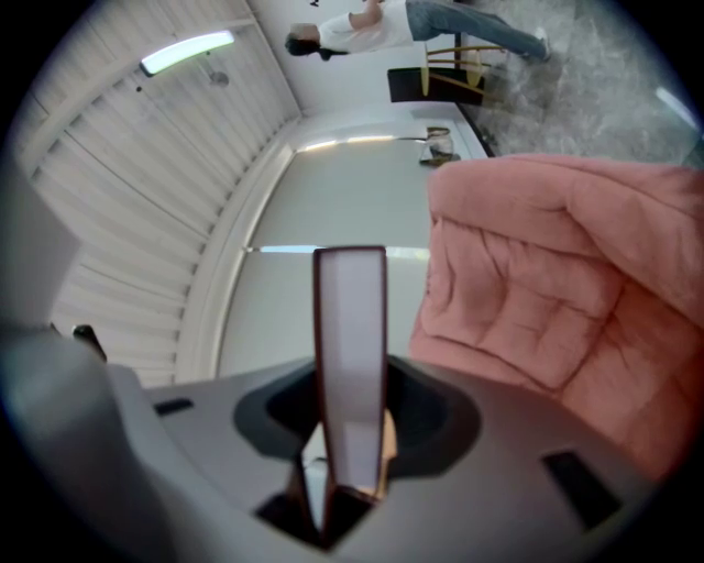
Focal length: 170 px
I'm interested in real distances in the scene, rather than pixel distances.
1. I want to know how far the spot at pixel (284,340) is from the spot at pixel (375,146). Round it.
approximately 2.3 m
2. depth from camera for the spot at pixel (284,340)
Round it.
approximately 1.2 m
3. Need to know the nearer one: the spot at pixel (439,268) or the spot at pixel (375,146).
the spot at pixel (439,268)
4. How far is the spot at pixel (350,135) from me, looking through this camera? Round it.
approximately 1.8 m
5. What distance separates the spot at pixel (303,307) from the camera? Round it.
approximately 1.2 m
